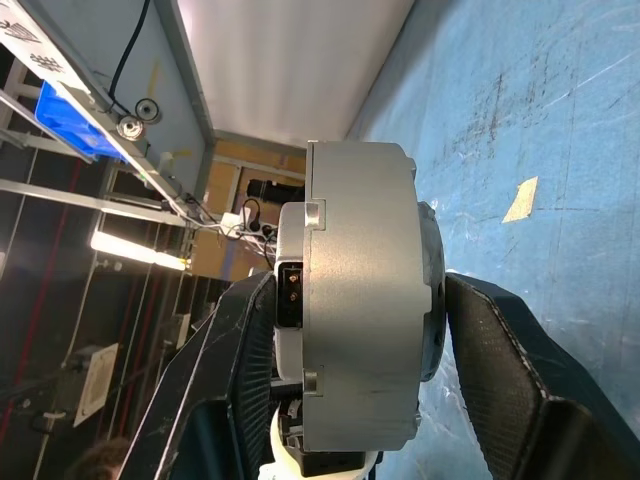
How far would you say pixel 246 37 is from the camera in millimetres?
863

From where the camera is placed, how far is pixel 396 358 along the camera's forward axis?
88 mm

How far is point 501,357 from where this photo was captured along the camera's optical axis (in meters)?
0.071

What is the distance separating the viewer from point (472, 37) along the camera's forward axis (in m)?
0.372

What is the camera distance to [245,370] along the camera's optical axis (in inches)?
2.74

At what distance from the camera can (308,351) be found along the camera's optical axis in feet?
0.292

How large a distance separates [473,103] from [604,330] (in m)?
0.235

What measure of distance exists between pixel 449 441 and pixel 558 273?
0.135 metres

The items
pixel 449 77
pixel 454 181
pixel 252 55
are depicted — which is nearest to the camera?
pixel 454 181

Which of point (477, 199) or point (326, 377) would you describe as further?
point (477, 199)

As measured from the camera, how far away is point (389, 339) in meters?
0.087

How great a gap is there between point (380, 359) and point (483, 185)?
0.238 m

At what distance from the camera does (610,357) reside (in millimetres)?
156

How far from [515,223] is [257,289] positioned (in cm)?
20.1

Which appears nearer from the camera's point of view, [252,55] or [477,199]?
[477,199]

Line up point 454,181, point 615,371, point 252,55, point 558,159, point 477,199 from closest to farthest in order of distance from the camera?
point 615,371, point 558,159, point 477,199, point 454,181, point 252,55

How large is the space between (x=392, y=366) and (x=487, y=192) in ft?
0.744

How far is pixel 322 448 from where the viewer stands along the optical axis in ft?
0.331

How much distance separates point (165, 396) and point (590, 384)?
6.8cm

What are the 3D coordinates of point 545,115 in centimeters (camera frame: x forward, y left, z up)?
(23.0, -13.6, 7.5)

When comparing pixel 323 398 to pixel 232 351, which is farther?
pixel 323 398

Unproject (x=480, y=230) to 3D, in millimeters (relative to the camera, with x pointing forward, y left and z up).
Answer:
(276, -116, 9)

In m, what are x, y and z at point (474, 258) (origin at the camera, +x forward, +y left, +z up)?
(0.276, -0.112, -0.011)
